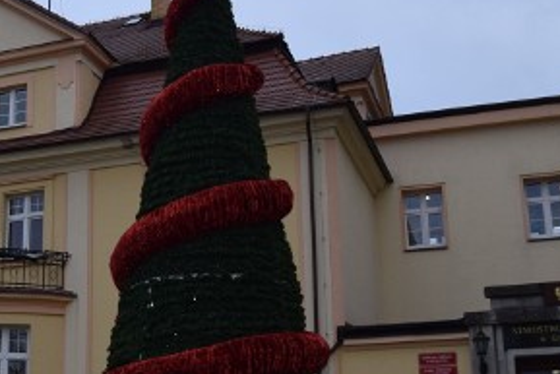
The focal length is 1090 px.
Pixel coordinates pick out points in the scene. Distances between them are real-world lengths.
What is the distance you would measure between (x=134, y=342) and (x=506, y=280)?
47.7ft

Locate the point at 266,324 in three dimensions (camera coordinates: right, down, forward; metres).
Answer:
(-0.14, 1.41, 11.18)

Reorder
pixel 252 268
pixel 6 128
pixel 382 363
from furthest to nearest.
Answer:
pixel 6 128, pixel 382 363, pixel 252 268

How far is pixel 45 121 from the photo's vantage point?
79.3ft

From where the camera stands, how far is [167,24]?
1316 centimetres

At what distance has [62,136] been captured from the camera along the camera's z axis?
2347 cm

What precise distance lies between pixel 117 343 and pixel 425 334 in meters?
9.49

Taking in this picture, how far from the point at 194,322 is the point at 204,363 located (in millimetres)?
525

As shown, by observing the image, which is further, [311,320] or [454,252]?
[454,252]

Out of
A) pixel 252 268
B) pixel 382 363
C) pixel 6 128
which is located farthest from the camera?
pixel 6 128

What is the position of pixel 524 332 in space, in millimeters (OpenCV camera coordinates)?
(4218, 2538, 19437)

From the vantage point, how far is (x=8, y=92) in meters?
24.9

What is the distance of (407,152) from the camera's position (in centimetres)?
2564

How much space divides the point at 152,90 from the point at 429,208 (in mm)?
6906

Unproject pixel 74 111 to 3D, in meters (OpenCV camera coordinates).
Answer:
(-4.56, -1.69, 23.92)

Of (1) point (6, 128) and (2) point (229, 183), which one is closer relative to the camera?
(2) point (229, 183)

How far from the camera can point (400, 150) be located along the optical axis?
1010 inches

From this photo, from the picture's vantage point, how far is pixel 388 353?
20.2 meters

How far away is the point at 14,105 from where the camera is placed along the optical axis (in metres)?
24.7

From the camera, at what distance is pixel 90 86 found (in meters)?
24.7

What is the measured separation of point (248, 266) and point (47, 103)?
14057 millimetres

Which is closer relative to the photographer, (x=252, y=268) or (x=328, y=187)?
(x=252, y=268)

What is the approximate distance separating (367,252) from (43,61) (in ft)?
27.8
